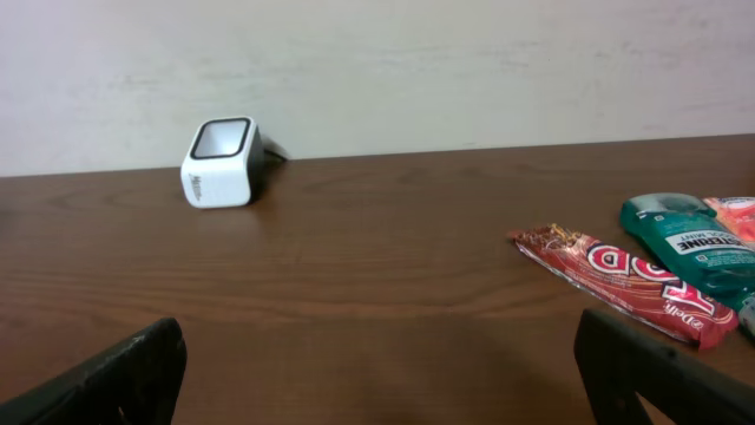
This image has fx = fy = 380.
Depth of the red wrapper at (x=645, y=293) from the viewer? 11.2 inches
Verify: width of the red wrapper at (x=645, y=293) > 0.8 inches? Yes
